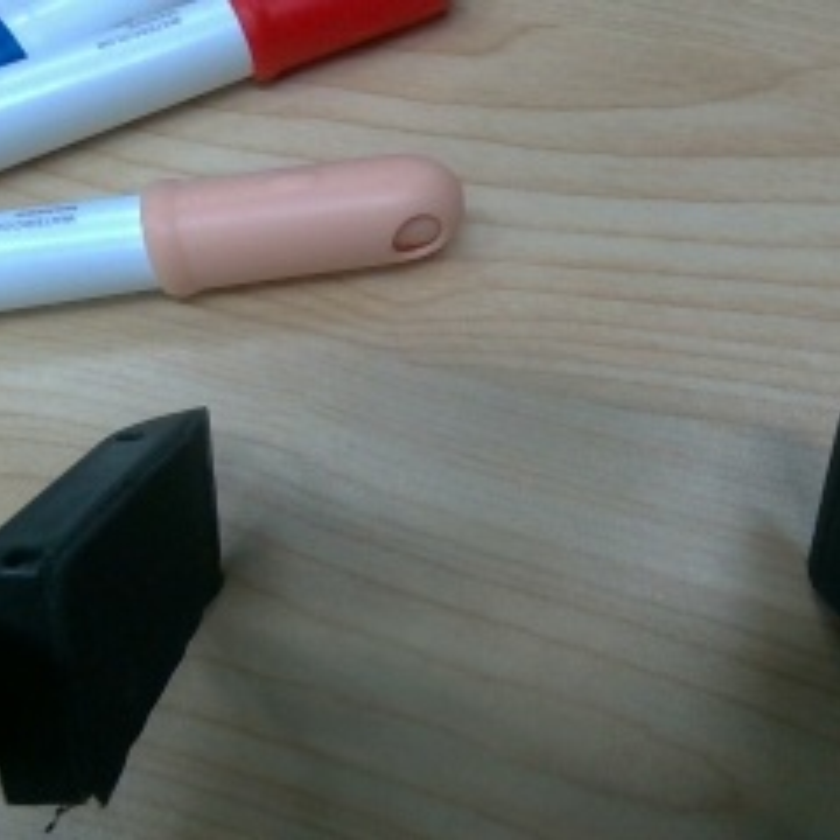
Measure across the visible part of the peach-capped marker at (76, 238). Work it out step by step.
True size ≈ 1.4 cm
Endpoints: (72, 205), (84, 298)
Apparent size = √((84 − 72)² + (298 − 205)²) = 94 px
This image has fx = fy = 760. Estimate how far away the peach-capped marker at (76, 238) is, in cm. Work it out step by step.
Depth = focal length × true size ÷ apparent size = 760 × 1.4 ÷ 94 = 11.3 cm
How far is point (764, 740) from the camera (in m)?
0.092
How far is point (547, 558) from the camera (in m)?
0.103
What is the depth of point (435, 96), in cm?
14.4
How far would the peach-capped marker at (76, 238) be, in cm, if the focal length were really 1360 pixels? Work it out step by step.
Depth = focal length × true size ÷ apparent size = 1360 × 1.4 ÷ 94 = 20.3 cm
